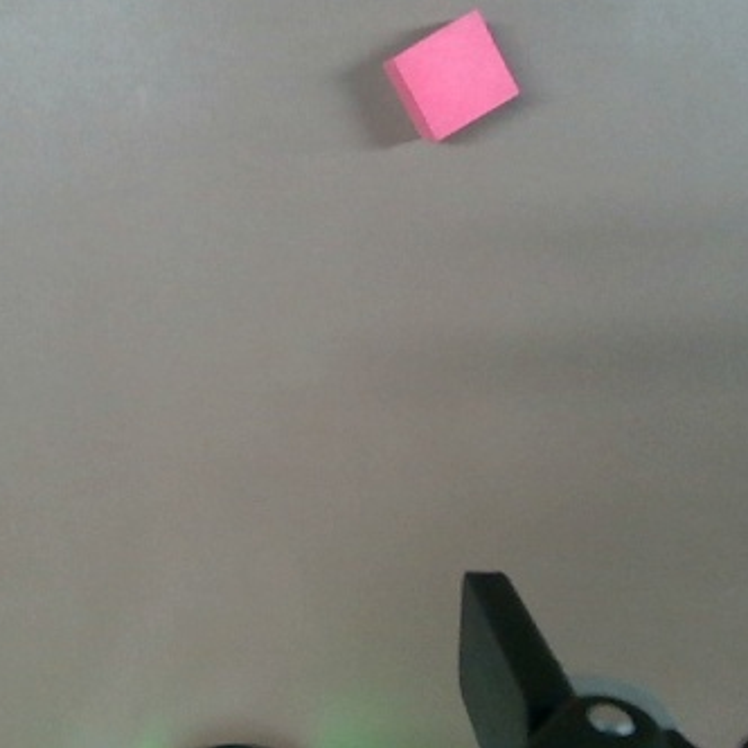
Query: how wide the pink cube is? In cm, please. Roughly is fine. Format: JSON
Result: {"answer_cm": 7}
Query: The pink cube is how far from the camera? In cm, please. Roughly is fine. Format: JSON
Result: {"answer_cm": 55}
